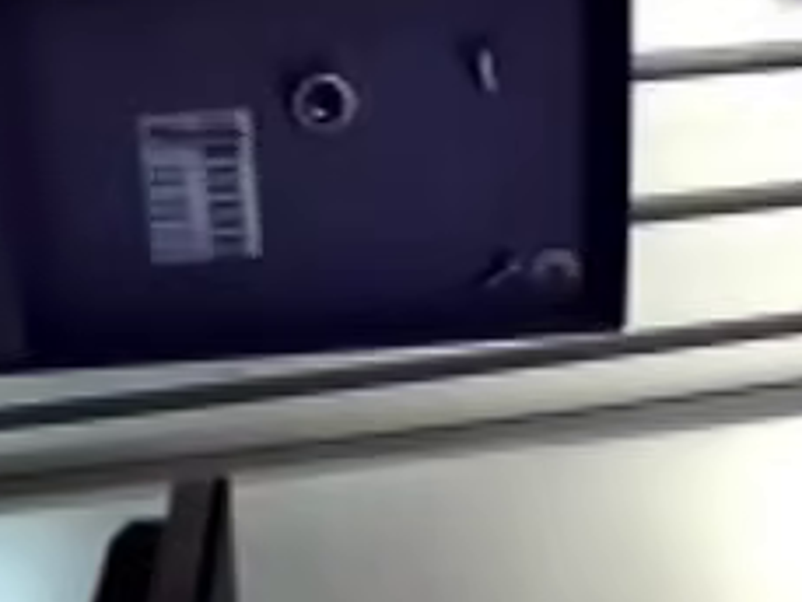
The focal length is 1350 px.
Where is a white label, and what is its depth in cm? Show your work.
Location: (197, 166)
Edges: (195, 115), (205, 262)
Size in pixels = √((205 - 195)² + (262 - 115)²) = 147 px
Physical size ≈ 4.9 cm
Distance = focal length · physical size / size in pixels = 1350 · 4.9 / 147 = 45.0 cm
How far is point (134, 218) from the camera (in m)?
0.434
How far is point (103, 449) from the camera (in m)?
0.480
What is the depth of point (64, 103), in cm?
41.5
